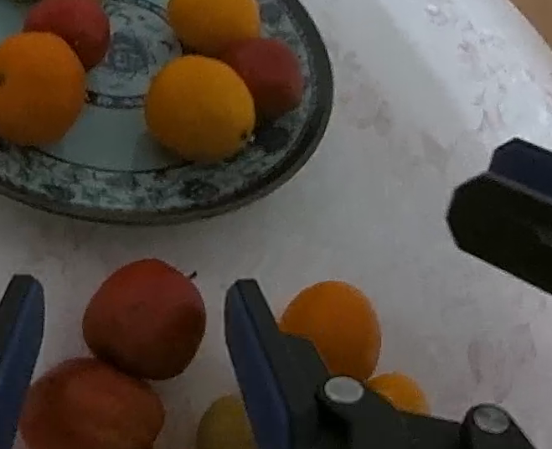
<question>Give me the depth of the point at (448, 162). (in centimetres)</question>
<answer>23.9 cm</answer>
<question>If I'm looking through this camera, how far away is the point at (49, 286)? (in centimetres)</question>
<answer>13.9 cm</answer>
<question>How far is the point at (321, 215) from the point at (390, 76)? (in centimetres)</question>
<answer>10.1 cm</answer>
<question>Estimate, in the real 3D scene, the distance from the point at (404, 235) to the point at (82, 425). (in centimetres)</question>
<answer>14.5 cm</answer>
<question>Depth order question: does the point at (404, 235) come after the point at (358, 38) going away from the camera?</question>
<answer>Nope</answer>
